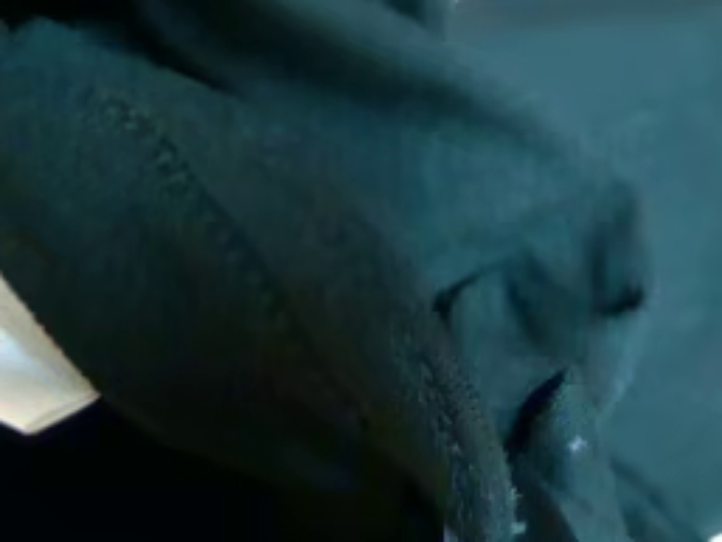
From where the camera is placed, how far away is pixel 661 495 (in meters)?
0.263

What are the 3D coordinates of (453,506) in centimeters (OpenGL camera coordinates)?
(0.8, -2.0, -8.1)

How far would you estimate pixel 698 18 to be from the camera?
0.261 m

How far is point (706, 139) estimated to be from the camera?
257 mm

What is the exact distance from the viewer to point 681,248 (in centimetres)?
25.7

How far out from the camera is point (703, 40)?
0.851 ft

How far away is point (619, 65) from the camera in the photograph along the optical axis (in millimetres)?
260

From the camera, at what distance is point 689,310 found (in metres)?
0.258

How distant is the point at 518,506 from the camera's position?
3.23 inches

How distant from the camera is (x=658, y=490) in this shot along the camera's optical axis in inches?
10.33

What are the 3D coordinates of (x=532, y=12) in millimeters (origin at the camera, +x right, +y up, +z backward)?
(52, 78, -267)

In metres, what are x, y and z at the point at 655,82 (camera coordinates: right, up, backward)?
(0.087, 0.055, -0.258)
